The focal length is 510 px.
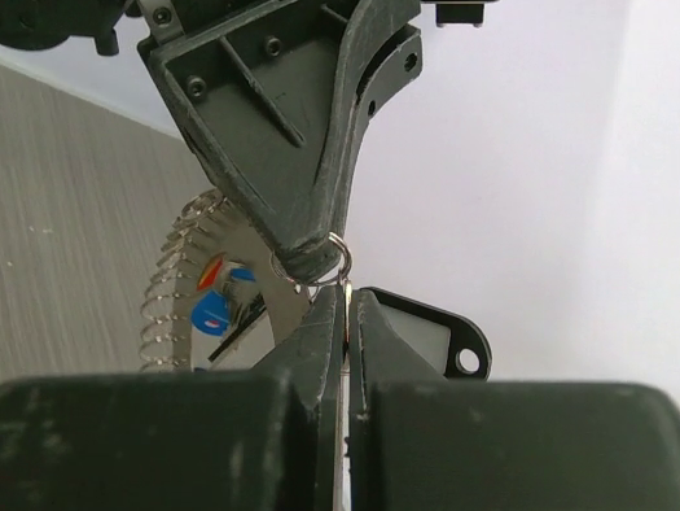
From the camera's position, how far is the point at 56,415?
34 mm

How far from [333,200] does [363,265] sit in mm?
694

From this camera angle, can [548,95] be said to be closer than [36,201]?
No

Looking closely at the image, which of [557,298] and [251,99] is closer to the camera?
[251,99]

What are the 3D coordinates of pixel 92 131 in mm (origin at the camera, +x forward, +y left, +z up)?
(709, 344, 172)

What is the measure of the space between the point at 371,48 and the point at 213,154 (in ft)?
0.228

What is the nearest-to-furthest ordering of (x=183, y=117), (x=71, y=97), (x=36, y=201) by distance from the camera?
(x=183, y=117)
(x=36, y=201)
(x=71, y=97)

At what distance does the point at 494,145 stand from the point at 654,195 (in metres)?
0.226

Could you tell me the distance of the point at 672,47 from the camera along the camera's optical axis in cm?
64.4

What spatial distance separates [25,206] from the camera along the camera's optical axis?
22.11 inches

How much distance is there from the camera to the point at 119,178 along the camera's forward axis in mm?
709

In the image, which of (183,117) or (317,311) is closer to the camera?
(317,311)

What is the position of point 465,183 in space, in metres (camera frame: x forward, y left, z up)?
(0.762, -0.191, 0.109)

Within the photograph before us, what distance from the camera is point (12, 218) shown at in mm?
541

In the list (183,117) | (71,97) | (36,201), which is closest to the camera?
(183,117)

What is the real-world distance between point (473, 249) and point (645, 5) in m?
0.411

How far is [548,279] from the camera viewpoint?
2.260 feet

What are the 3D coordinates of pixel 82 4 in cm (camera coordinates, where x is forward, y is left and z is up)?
(21.2, 10.9, 10.6)

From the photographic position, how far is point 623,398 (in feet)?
0.110

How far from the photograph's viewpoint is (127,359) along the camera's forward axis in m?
0.571

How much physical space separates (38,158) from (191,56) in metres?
0.551

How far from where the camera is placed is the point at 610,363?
0.642 m

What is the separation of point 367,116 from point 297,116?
3.7 centimetres
